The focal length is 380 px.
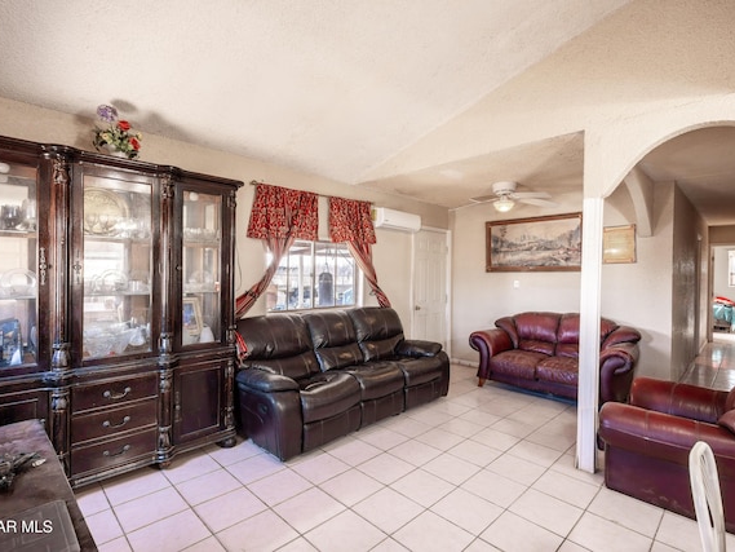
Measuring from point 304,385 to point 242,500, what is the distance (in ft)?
3.56

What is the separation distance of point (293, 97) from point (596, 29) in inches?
91.9

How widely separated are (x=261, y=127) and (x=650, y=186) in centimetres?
440

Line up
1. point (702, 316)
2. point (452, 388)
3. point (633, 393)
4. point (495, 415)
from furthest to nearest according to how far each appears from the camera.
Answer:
point (702, 316) > point (452, 388) > point (495, 415) > point (633, 393)

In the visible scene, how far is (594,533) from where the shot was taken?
210cm

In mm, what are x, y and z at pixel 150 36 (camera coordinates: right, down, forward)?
(-1319, -1454, 2332)

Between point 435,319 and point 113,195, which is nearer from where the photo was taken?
point 113,195

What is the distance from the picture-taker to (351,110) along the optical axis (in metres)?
3.38

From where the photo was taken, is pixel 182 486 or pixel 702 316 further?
pixel 702 316

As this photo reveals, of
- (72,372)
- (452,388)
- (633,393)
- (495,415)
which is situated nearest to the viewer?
(72,372)

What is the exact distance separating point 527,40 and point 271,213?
8.77ft

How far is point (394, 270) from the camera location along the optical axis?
5309mm

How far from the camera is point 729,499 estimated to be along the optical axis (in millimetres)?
2073

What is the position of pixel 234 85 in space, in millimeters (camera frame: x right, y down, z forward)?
(-994, -1420, 2852)

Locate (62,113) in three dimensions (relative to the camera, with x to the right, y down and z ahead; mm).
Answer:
(-2178, -1164, 2754)

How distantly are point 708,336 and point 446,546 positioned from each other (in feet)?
31.0

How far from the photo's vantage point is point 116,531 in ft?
6.95

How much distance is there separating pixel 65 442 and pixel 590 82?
4.34 metres

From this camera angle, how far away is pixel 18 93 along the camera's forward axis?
2.53 m

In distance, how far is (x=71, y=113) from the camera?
2.77 meters

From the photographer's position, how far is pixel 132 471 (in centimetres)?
274

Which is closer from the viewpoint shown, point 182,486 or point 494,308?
point 182,486

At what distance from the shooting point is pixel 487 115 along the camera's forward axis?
340 centimetres
